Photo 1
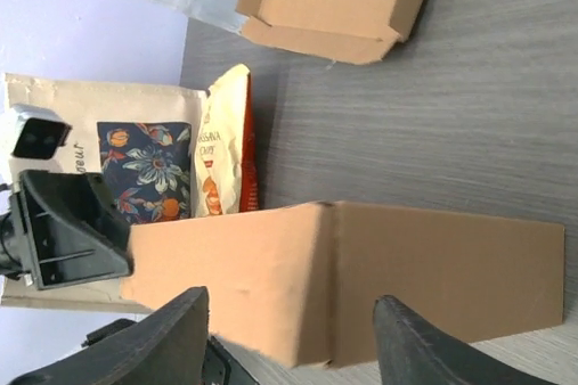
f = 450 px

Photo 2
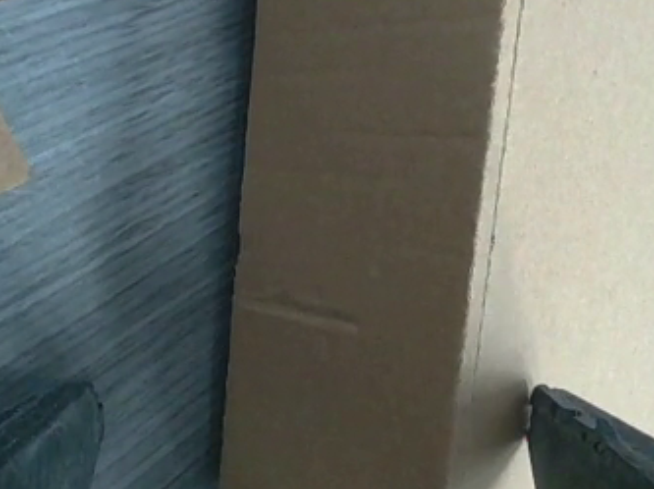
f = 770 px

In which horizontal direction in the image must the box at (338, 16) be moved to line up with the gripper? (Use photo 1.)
Left.
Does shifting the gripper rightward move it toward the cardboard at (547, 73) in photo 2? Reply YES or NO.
YES.
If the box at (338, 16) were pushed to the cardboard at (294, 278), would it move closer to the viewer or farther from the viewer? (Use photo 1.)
Closer.
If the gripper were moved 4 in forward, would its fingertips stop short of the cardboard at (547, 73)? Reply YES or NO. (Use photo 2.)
NO.
